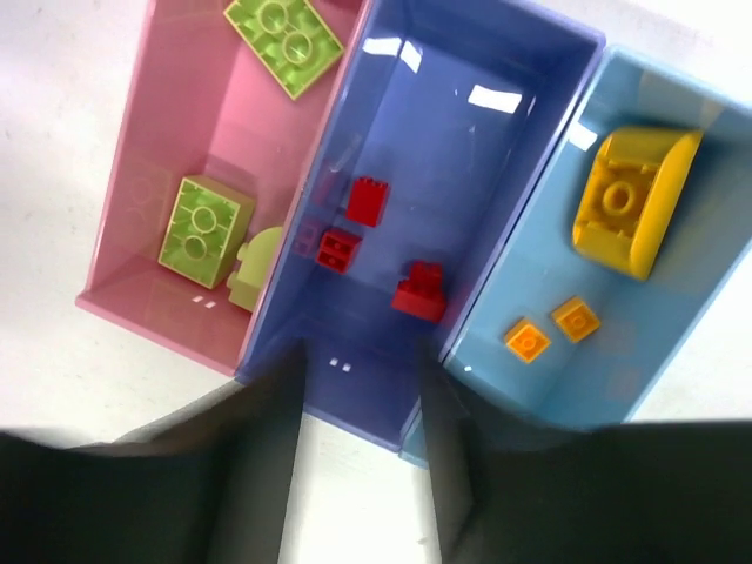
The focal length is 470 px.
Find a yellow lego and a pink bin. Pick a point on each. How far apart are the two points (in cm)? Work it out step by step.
Yellow lego: at (525, 340), depth ≈ 23.6 cm
Pink bin: at (207, 111), depth ≈ 22.0 cm
Difference in the image plane ≈ 19.2 cm
Depth difference = 23.6 - 22.0 = 1.6 cm
Straight-line distance = √(difference in the image plane² + depth difference²) = √(19.2² + 1.6²) = 19.3 cm
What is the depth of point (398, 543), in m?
0.29
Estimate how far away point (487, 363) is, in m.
0.25
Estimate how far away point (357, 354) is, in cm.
24.4
